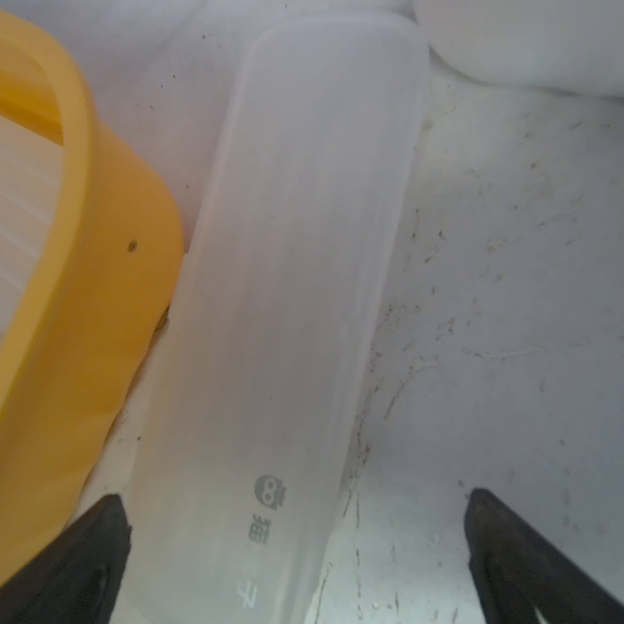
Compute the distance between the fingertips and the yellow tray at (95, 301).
Approximately 8.1 cm

